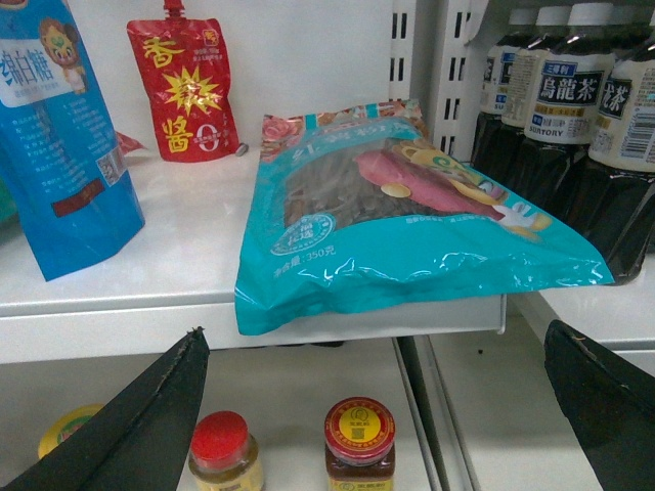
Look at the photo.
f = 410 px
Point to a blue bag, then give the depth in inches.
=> (62, 143), 10.1 inches
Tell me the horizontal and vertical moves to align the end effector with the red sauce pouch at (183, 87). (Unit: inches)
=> Left: 6.9 inches, up: 0.0 inches
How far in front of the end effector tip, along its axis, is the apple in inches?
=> There isn't an apple in this view.
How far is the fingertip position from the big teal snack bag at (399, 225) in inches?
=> 5.8 inches
